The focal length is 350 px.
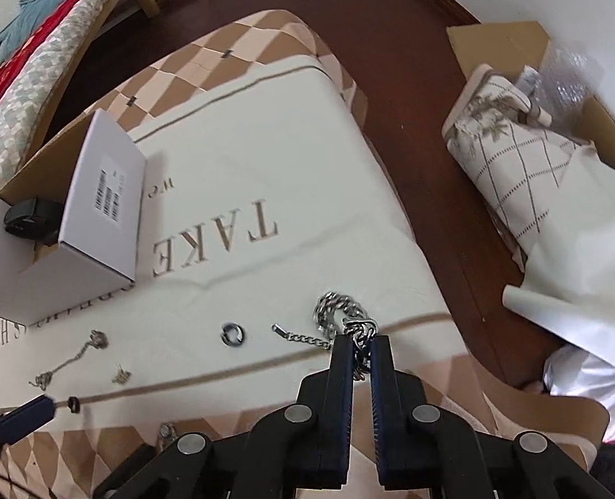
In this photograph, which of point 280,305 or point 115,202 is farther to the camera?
point 115,202

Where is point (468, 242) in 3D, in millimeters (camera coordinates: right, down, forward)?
(310, -15, 618)

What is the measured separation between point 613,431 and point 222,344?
21.43 inches

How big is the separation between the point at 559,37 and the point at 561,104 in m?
0.172

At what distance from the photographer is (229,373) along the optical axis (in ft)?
0.604

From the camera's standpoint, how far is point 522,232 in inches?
16.73

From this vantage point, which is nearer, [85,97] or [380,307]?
[380,307]

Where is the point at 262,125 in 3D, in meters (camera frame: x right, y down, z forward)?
(-0.036, -0.093, 0.250)

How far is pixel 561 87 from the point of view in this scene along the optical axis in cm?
45.3

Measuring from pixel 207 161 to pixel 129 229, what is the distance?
7.8cm

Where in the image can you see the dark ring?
[233, 335]

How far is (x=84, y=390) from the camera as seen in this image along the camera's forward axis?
20.9 cm

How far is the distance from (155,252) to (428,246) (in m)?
0.531

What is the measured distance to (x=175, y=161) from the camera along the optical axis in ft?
0.863

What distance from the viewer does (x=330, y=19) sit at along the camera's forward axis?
103.5cm

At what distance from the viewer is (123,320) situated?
0.219m

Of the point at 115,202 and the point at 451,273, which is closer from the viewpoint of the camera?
the point at 115,202

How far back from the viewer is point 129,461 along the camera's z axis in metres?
0.138
